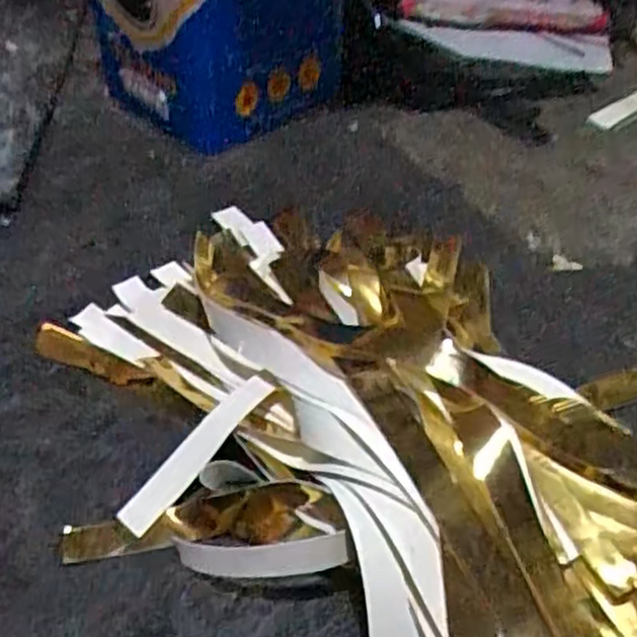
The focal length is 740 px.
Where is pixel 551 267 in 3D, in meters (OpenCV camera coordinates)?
(0.241, -0.052, 0.773)

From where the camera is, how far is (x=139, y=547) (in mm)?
554

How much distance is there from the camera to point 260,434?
57.6cm

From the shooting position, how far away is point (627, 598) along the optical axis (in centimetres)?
46.5

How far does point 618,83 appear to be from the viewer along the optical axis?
101.4cm

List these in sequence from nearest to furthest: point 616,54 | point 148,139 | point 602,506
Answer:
point 602,506
point 148,139
point 616,54

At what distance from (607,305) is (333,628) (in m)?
0.421

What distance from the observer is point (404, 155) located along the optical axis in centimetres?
95.8

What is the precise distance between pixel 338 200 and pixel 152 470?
1.831 feet

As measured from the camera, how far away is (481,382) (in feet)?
1.802

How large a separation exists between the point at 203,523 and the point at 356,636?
14.0 centimetres

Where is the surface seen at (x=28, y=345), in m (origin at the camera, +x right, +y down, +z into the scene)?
(-0.269, 0.026, 0.688)

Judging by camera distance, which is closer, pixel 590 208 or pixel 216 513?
pixel 216 513

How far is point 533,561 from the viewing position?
18.26 inches

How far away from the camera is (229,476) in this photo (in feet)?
1.860

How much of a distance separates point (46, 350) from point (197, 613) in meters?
0.297

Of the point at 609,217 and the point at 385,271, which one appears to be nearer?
the point at 385,271

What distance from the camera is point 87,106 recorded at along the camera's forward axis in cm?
88.4

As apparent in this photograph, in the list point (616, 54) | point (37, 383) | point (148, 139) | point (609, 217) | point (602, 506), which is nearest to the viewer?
point (602, 506)

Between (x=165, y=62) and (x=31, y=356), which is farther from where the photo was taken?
(x=165, y=62)

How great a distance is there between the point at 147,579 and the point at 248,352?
0.197 metres

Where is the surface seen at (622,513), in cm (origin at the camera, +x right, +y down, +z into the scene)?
(21.1, 13.6, 51.7)

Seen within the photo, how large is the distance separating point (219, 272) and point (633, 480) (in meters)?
0.409
